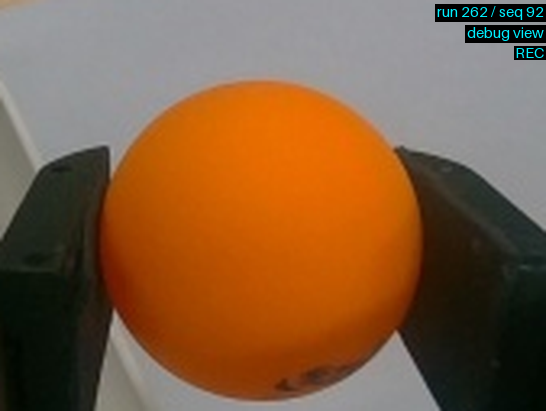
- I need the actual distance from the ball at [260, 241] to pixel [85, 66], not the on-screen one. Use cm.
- Measured point to point, the ball at [260, 241] and pixel [85, 66] are 25.3 cm apart.
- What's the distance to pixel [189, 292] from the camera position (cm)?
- Seen from the camera, pixel [189, 292] lies at a depth of 8.0 cm.
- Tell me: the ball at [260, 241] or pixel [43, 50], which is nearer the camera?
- Looking at the ball at [260, 241] and pixel [43, 50], the camera sits closer to the ball at [260, 241].
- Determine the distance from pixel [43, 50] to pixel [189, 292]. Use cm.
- The straight-line distance between pixel [43, 50] and pixel [189, 292] is 26.0 cm.
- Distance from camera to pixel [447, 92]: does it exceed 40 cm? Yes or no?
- No.
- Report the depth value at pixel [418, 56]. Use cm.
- The camera is separated from pixel [418, 56] by 35.0 cm.
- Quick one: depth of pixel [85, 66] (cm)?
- The depth of pixel [85, 66] is 30.8 cm.
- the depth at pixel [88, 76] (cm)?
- The estimated depth of pixel [88, 76] from the camera is 30.6 cm.
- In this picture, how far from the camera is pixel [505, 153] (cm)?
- Along the camera's viewing axis, pixel [505, 153] is 33.4 cm out.
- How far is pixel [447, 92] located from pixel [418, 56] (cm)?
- The Euclidean distance from pixel [447, 92] to pixel [418, 56] measures 2.3 cm.
